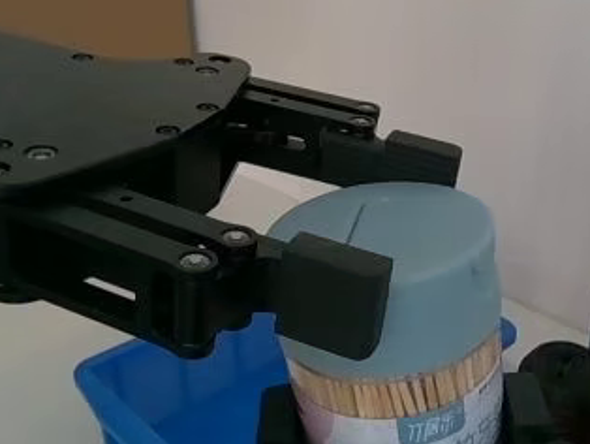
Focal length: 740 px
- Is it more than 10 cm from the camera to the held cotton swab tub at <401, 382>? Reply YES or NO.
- YES.
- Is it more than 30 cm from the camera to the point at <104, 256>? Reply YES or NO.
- NO.
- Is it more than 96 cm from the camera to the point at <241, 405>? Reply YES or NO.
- NO.
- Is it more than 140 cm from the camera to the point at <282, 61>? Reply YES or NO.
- NO.
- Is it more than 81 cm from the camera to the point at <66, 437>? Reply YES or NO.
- NO.
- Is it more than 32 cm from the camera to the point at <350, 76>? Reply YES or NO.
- YES.
